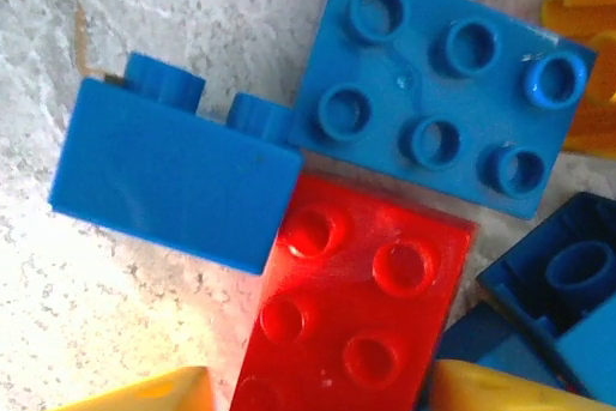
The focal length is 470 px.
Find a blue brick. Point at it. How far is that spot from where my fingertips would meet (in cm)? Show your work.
Where the fingertips would meet: pixel (323, 386), depth ≈ 9.3 cm
Blue brick: pixel (429, 89), depth ≈ 7.7 cm
Forward = object depth - fingertip depth = 7.7 - 9.3 = -1.6 cm
Right of the fingertips ≈ 1.7 cm
Down from the fingertips ≈ -5.5 cm
Straight-line distance = √(forward² + right² + down²) = √((-1.6)² + 1.7² + (-5.5)²) = 6.0 cm
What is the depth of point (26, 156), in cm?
9.1
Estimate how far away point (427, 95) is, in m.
0.078
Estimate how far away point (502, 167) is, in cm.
7.8
